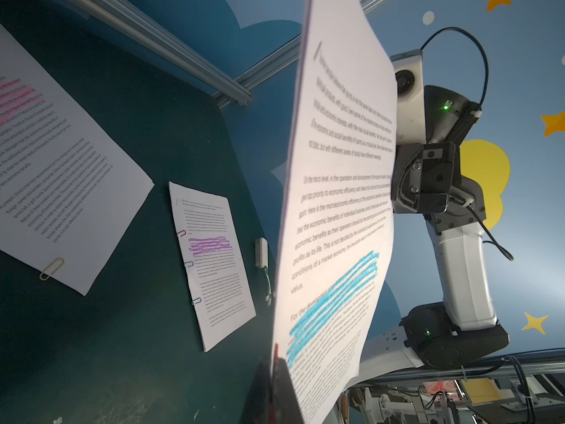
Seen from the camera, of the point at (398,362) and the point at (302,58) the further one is the point at (398,362).
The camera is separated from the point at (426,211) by 0.261m.
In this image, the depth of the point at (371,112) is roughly 0.128m.
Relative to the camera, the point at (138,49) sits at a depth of 0.460m.
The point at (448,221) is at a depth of 0.336m.
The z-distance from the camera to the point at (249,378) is 0.473m.
